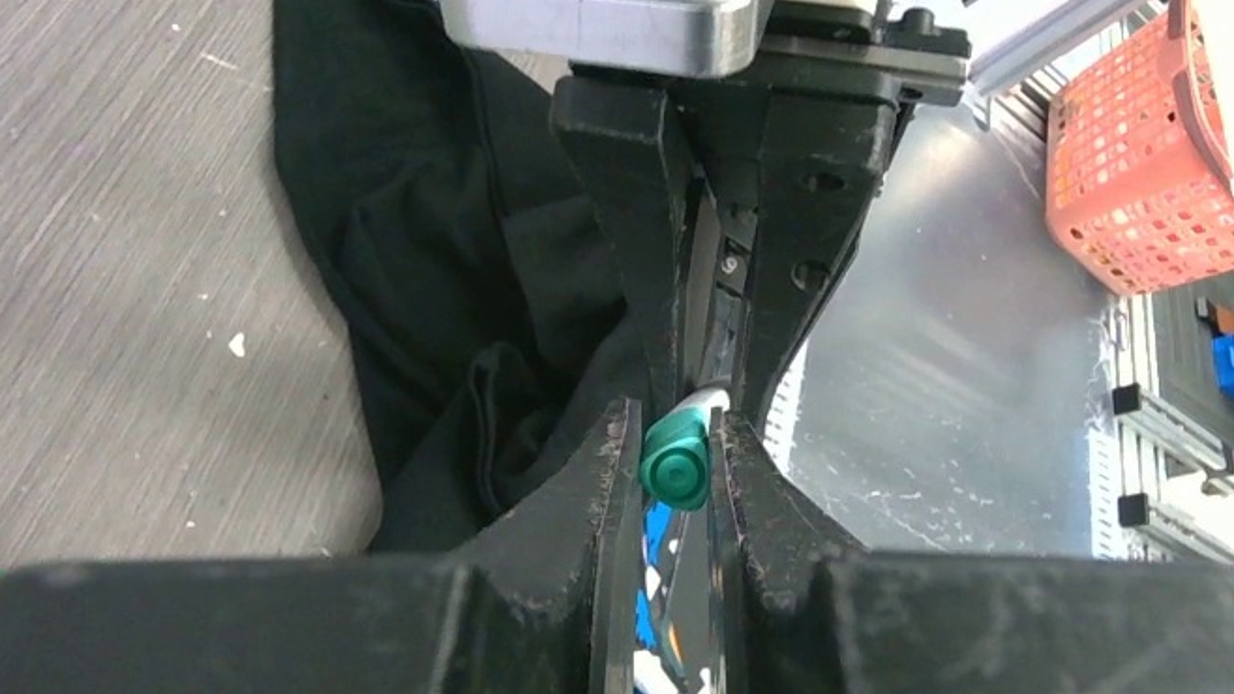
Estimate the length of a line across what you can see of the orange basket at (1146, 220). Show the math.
True size ≈ 24.8 cm
Opposite edges: (1101, 59), (1186, 282)
Size in pixels = √((1186 − 1101)² + (282 − 59)²) = 239 px
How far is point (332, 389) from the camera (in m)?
0.393
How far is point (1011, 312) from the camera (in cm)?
73.6
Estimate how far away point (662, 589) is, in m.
0.451
